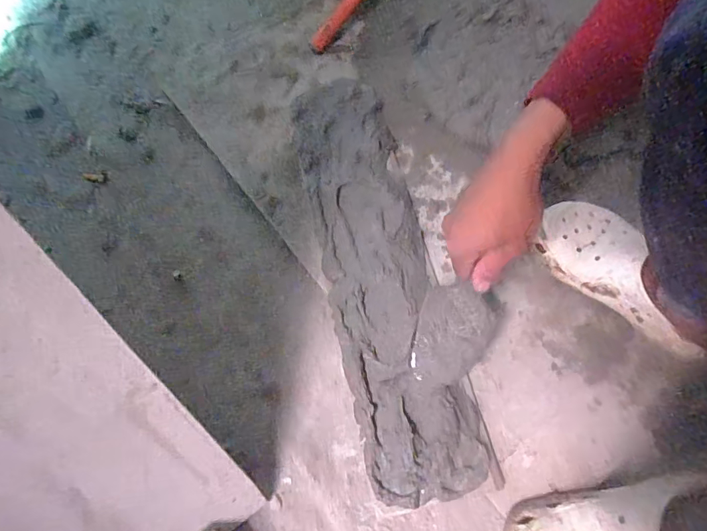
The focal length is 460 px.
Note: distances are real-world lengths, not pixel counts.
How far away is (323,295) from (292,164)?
20.3 centimetres

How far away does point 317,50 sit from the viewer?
30.10 inches

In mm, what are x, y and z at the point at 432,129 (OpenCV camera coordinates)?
(116, -202, 683)

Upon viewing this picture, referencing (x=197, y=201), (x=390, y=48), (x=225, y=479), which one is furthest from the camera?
(x=390, y=48)

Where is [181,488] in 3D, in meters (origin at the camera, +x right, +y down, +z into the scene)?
(-0.156, 0.202, 0.418)

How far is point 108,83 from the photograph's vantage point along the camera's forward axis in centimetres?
75.8

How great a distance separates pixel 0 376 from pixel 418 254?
43.4 centimetres

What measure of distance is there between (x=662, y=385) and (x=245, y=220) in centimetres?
55.3

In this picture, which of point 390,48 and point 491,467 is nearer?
point 491,467

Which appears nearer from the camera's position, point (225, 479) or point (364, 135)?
point (225, 479)

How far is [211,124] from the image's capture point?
712 millimetres

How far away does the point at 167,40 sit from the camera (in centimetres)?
78.4

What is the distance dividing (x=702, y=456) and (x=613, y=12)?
453mm

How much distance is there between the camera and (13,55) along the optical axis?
0.79 meters

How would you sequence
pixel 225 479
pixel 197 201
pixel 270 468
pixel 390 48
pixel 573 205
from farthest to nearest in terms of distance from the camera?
pixel 390 48 → pixel 197 201 → pixel 573 205 → pixel 270 468 → pixel 225 479

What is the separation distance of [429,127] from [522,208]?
34.9cm

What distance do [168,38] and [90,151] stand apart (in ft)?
0.80

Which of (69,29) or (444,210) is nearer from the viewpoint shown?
(444,210)

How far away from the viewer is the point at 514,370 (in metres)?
0.55

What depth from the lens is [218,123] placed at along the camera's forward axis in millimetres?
712

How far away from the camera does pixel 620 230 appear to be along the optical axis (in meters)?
0.57

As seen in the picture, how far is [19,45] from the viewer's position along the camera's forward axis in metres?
0.80

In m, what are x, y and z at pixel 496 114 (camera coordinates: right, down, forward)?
(0.207, -0.218, 0.667)
